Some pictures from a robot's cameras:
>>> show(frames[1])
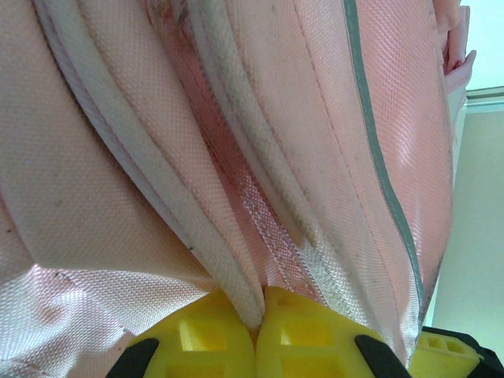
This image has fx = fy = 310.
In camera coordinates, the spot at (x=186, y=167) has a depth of 62 mm.
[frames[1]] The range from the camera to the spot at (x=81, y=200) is 65 mm.
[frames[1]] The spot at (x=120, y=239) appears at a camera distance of 68 mm.
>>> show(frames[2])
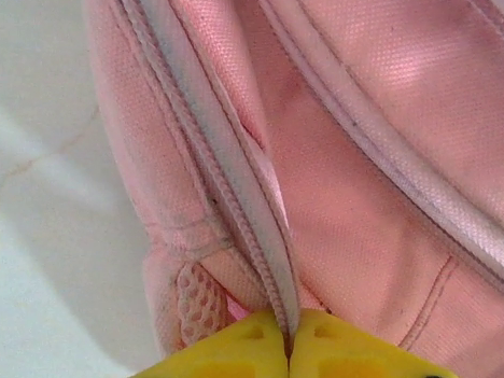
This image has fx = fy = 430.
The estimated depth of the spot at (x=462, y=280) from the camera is 123 mm.
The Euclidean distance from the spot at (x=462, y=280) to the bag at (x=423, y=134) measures 46 mm.
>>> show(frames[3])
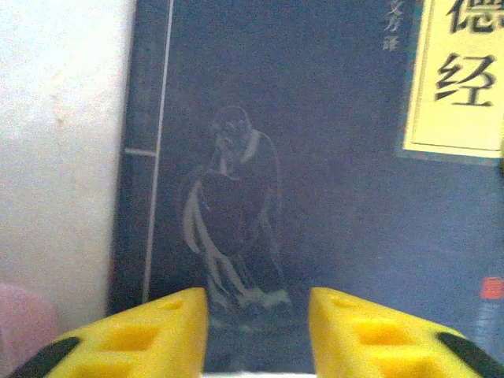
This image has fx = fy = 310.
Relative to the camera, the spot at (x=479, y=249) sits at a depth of 102 mm.
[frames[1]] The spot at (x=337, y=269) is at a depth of 86 mm.
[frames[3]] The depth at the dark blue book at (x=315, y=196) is 100 mm.
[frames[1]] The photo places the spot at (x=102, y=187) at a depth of 66 mm.
